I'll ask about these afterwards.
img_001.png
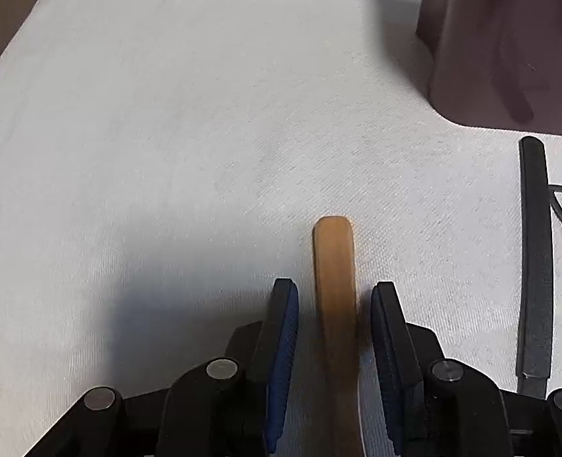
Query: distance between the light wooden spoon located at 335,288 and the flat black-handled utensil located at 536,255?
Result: 7.6 cm
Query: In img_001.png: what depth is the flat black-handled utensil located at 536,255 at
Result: Looks like 12.7 cm.
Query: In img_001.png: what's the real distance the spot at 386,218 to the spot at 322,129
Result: The distance is about 4.7 cm.
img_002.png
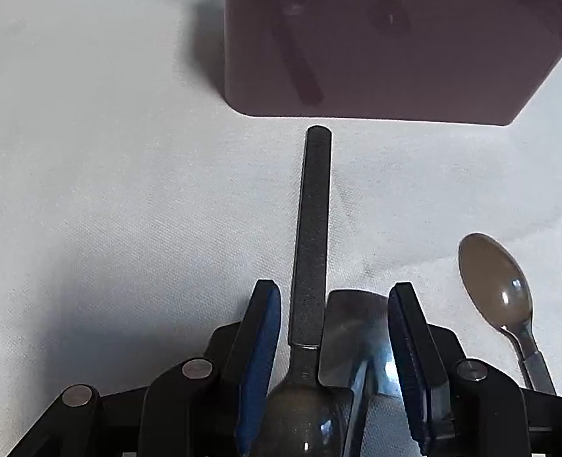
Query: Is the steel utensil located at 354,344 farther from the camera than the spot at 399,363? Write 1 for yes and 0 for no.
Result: 1
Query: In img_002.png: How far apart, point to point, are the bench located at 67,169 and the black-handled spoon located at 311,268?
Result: I'd say 11.6 cm.
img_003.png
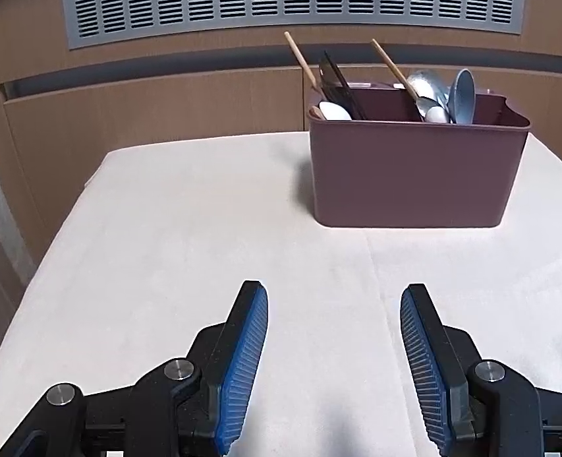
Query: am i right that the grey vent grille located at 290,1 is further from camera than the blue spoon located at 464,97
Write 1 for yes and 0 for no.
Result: 1
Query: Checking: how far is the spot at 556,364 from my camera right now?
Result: Maybe 21.8 cm.
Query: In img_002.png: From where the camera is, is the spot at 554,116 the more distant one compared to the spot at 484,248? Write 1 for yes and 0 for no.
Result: 1
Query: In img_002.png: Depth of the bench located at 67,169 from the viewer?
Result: Around 16.4 cm.
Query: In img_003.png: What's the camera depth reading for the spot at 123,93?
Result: 47.6 cm from the camera.
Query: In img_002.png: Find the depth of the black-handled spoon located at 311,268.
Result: 15.5 cm from the camera.
